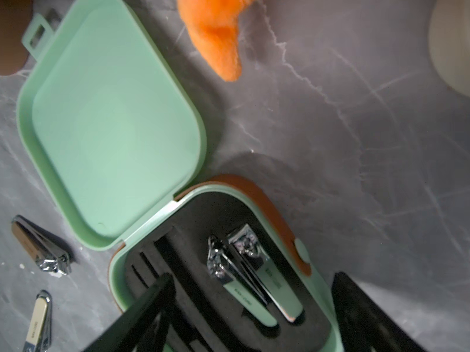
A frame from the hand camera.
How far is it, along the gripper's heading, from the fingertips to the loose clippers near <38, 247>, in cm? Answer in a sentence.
The approach depth from the fingertips to the loose clippers near <38, 247> is about 4.2 cm.
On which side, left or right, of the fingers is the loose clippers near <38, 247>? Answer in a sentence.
The loose clippers near <38, 247> lies to the gripper's left.
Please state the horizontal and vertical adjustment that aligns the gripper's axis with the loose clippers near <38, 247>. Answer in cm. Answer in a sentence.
Aligning the claw with the loose clippers near <38, 247> in the gripper frame takes 14.9 cm to the left and 2.1 cm down.
